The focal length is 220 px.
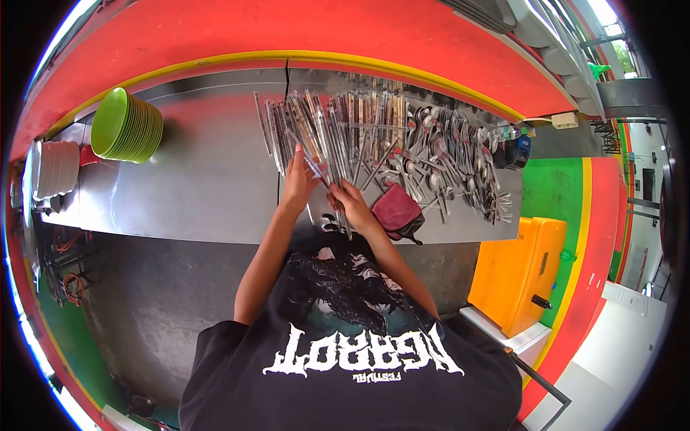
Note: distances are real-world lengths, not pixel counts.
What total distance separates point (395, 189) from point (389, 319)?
0.418 metres

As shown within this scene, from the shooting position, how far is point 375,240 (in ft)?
1.466

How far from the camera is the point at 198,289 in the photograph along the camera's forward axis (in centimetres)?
128.5

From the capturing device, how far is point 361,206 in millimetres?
438

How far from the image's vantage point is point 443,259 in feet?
5.547

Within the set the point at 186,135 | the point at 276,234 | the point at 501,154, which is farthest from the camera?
the point at 501,154

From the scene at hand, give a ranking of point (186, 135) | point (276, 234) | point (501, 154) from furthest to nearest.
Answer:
point (501, 154), point (186, 135), point (276, 234)

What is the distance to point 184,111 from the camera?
519 millimetres

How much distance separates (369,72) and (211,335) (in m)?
0.723

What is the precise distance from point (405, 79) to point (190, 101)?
2.264 ft

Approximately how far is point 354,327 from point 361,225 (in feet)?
0.776

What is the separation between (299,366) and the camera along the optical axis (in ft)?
0.608

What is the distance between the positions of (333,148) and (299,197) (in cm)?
22.7

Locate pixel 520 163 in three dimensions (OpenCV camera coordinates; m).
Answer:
(0.736, -0.217, 0.671)

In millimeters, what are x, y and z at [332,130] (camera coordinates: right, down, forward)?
(-29, -235, 572)

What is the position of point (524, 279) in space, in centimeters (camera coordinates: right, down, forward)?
(130.8, 45.9, 113.5)

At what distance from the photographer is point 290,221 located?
1.335ft

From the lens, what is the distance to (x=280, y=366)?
184mm

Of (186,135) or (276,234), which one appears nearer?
(276,234)

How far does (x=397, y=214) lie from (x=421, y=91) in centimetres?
41.8

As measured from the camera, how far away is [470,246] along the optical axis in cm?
175.0

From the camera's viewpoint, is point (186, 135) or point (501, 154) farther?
point (501, 154)
